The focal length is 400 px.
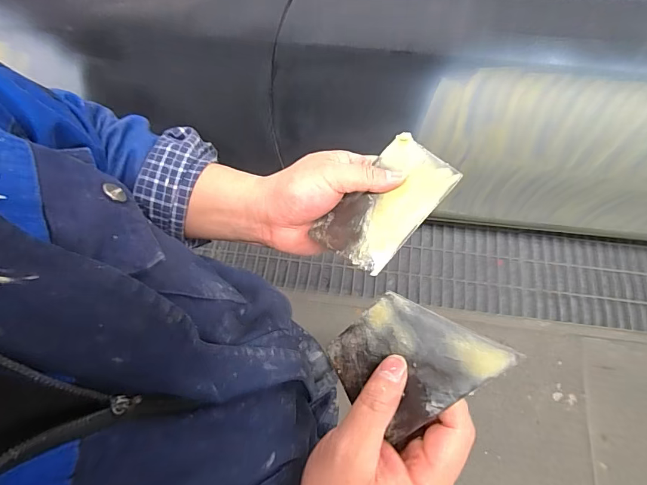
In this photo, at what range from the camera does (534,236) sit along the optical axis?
1.503 meters

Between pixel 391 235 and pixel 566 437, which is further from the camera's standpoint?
pixel 566 437

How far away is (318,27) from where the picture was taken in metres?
0.688

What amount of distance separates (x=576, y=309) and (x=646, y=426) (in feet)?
1.304

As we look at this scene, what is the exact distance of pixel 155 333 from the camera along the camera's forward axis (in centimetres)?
18.9

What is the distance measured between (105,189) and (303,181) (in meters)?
0.131

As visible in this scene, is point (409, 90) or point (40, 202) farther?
point (409, 90)

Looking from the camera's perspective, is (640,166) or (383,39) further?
(640,166)

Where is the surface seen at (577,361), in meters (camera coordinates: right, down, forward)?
(0.829, 0.387, 1.309)

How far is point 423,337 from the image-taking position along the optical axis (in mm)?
231

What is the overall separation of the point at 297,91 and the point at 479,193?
19.91 inches

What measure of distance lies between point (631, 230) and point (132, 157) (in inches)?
48.43

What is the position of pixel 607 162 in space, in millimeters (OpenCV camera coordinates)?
(581, -163, 819)

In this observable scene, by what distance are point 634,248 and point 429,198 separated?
158.0 cm

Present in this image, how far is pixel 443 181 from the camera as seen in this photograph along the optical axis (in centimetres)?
30.0

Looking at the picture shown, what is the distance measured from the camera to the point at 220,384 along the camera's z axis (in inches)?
9.57

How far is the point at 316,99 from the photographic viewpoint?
0.778 meters

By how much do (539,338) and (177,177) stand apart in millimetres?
1363

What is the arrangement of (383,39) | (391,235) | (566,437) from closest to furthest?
(391,235), (383,39), (566,437)

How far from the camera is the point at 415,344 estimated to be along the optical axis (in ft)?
0.764

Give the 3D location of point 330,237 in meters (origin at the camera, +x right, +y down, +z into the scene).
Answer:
(0.005, -0.004, 0.309)

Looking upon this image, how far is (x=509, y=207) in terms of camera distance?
1025 mm

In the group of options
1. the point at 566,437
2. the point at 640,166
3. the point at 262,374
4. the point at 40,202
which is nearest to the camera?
the point at 40,202
